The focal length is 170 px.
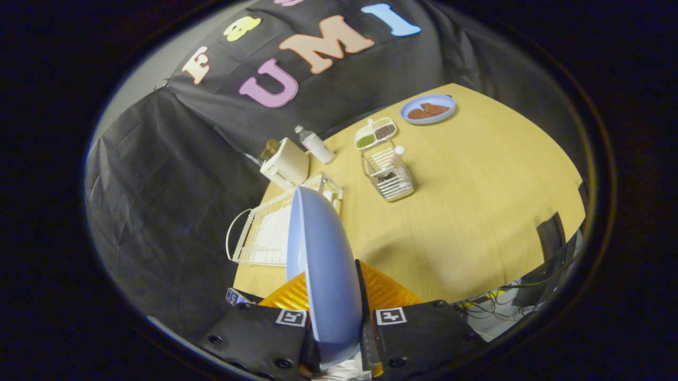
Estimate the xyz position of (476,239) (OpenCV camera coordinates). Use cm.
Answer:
(21.3, 7.7, 20.9)

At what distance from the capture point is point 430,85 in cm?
57.0

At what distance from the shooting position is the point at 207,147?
75.3 centimetres

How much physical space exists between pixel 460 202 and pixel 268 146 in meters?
0.681

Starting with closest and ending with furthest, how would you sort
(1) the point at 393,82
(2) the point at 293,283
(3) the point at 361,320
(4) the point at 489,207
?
1. (3) the point at 361,320
2. (2) the point at 293,283
3. (4) the point at 489,207
4. (1) the point at 393,82

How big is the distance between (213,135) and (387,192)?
109.3 cm

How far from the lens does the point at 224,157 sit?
848mm

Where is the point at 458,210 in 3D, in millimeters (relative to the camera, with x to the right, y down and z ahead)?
(203, 27, 257)

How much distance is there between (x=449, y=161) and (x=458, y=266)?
0.829 feet

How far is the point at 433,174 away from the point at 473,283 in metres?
0.262

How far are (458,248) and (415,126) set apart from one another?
0.430 meters

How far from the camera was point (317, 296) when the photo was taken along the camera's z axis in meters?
0.069

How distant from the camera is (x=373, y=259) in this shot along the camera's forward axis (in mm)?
303

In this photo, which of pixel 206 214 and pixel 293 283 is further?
pixel 206 214

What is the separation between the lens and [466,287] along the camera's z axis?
0.572 ft

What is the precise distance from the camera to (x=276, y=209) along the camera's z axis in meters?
0.640

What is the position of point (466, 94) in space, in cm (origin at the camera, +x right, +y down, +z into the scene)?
(47.0, -45.0, 41.4)

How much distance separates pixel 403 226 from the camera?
12.13 inches

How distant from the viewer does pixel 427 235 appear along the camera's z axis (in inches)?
10.61

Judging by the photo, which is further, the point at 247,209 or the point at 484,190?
the point at 247,209

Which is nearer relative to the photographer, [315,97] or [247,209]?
[315,97]

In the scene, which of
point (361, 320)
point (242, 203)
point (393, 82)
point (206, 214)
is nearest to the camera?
point (361, 320)

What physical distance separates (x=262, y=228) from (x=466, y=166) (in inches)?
26.98
